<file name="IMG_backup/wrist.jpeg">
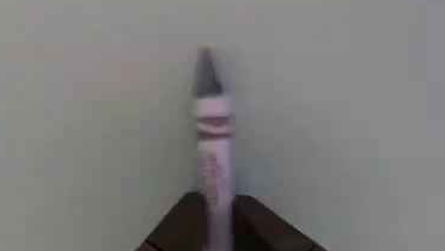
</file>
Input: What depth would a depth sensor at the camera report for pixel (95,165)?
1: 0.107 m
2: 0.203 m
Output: 1
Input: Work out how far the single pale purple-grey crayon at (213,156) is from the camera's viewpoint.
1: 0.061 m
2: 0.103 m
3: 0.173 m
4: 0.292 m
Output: 2
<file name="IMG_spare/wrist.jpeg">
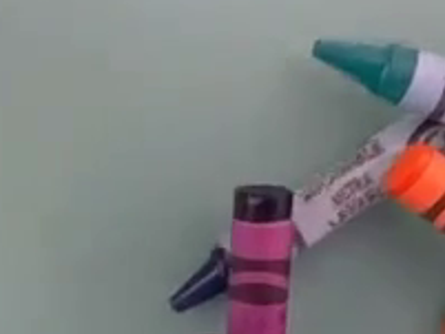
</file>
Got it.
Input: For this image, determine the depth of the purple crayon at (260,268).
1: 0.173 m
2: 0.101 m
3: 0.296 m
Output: 2
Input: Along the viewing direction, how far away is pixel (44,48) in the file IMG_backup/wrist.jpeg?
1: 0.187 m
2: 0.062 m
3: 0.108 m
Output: 3
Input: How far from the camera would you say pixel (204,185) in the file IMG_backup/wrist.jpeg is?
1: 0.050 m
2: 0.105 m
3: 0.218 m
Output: 2
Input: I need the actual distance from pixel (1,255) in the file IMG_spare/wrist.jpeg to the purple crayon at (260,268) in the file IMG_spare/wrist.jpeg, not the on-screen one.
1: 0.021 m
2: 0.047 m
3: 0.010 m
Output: 2
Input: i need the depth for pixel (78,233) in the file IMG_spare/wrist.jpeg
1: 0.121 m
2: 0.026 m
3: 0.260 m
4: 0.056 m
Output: 1
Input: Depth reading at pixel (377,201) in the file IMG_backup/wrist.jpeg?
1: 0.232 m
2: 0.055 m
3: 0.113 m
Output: 3
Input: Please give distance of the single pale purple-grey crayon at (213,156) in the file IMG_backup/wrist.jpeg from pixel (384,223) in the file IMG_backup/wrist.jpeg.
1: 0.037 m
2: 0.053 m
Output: 2
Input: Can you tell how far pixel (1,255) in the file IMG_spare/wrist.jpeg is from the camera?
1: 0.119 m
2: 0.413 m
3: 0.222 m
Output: 1
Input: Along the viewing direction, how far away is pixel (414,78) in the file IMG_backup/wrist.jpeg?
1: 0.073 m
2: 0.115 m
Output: 2
